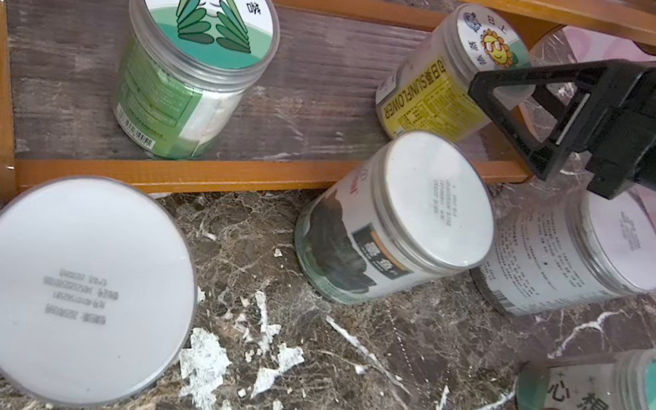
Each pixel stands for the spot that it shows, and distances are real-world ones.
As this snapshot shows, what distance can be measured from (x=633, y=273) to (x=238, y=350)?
11.30 inches

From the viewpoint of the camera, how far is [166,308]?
156 millimetres

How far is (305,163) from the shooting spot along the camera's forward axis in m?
0.335

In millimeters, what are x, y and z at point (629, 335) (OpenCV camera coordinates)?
(305, 133, 540)

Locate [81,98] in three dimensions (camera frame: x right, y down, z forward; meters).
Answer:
(-0.169, -0.070, 0.261)

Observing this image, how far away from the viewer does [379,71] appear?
445 millimetres

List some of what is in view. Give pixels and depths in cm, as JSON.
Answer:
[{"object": "sunflower-lid container", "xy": [447, 81], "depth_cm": 35.8}]

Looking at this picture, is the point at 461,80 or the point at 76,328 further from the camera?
the point at 461,80

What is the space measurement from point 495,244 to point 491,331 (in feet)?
0.237

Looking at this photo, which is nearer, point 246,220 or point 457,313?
point 246,220

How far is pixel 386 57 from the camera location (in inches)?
18.03

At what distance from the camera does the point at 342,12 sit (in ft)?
1.436

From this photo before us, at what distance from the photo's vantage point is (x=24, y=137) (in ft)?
0.751

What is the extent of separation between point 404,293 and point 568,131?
0.499ft

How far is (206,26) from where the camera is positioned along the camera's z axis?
0.707 ft

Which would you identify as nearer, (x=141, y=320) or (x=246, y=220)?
(x=141, y=320)

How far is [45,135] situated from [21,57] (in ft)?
0.186

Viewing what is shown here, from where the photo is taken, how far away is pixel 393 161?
268mm
